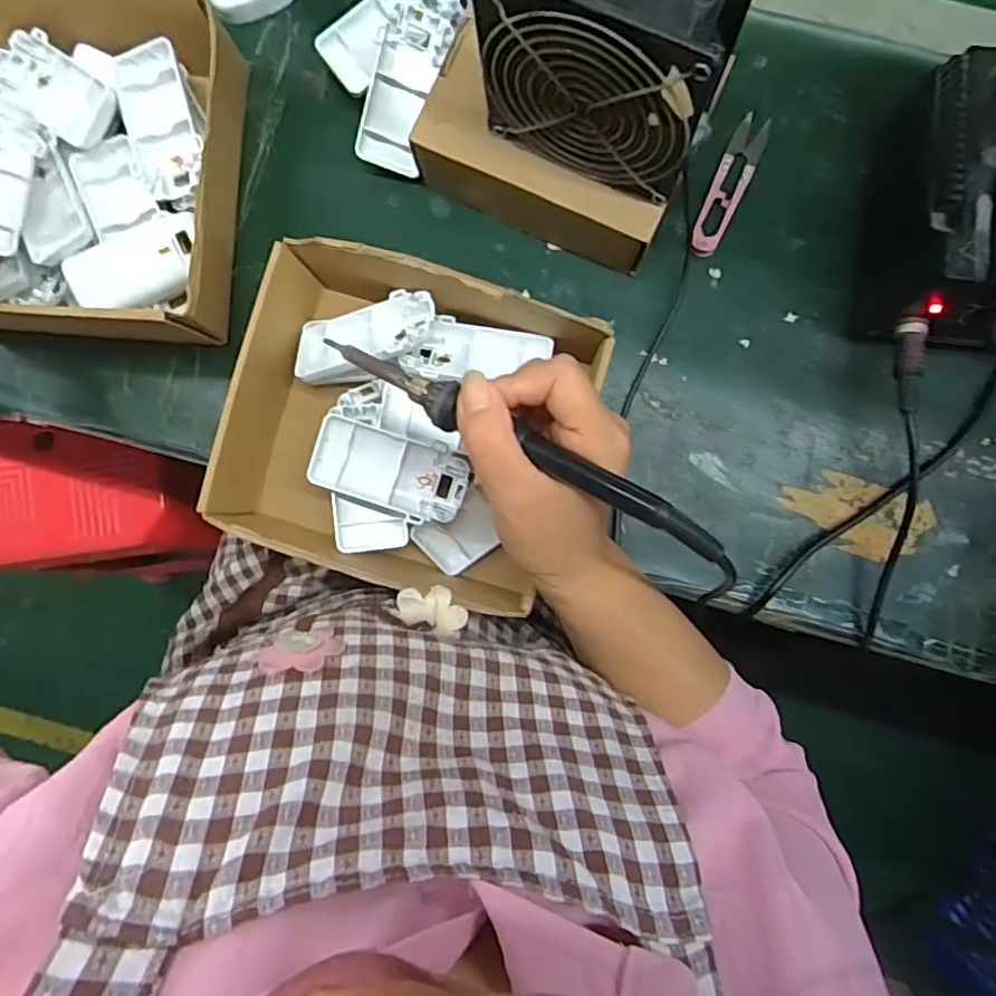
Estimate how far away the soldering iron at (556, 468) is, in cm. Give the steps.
Edges: (330, 339), (724, 594)
Physical size parallel to the image plane ≈ 21.2 cm
Size in the image = √((724 - 330)² + (594 - 339)²) = 469 px
Focal length ≈ 630 px
Distance = focal length · physical size / size in the image = 630 · 21.2 / 469 = 28.5 cm
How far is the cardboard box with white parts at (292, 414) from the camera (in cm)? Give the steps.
Edges: (263, 274), (603, 384)
Physical size parallel to the image plane ≈ 23.2 cm
Size in the image = √((603 - 263)² + (384 - 274)²) = 357 px
Distance = focal length · physical size / size in the image = 630 · 23.2 / 357 = 40.9 cm
